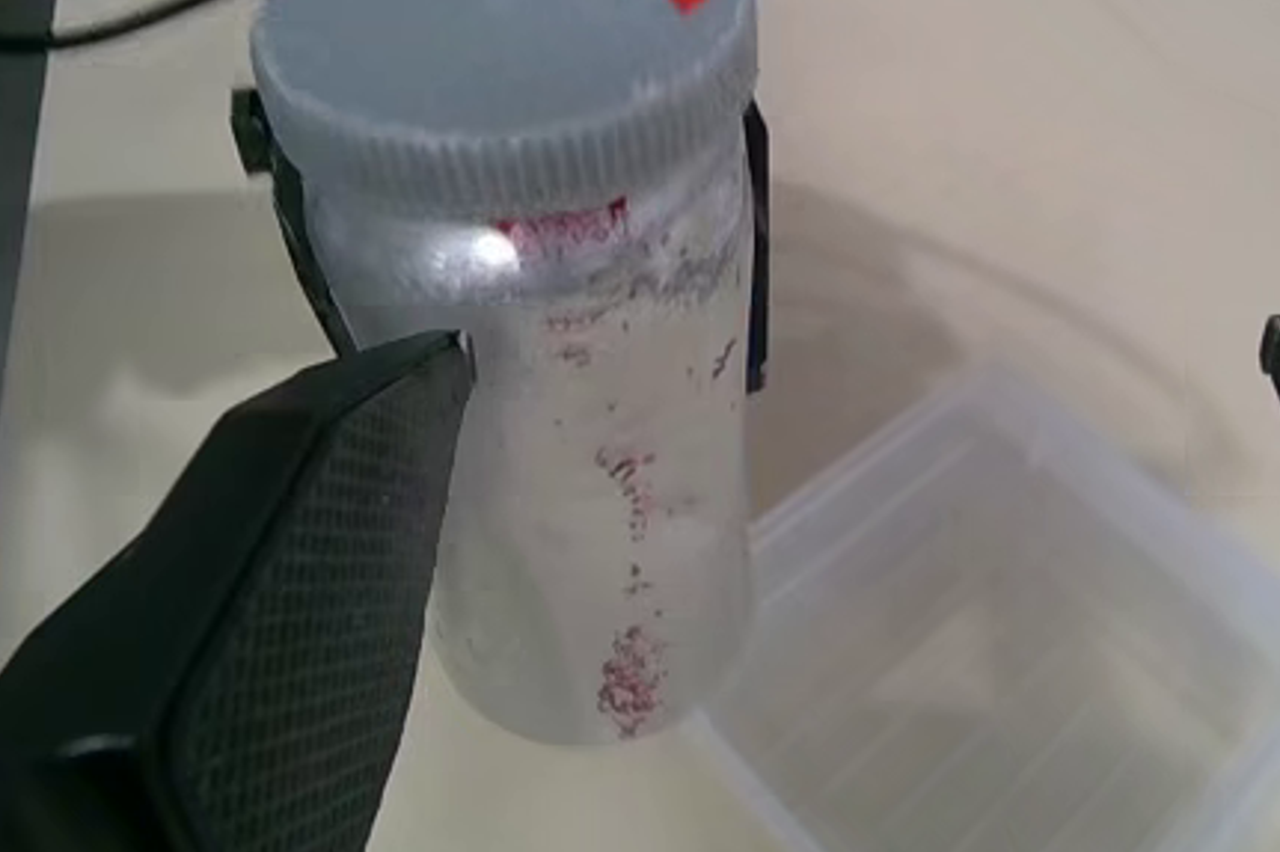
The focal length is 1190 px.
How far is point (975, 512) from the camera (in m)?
0.29
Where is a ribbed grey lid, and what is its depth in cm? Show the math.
Position in the image: (485, 57)
Edge pixels: (258, 77), (752, 32)
Span in pixels = sqrt((752 - 258)^2 + (77 - 32)^2) = 496 px
Real span ≈ 4.5 cm
Depth = focal length * real span / span in pixels = 1190 * 4.5 / 496 = 10.8 cm
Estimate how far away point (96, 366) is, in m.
0.31
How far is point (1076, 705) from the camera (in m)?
0.26
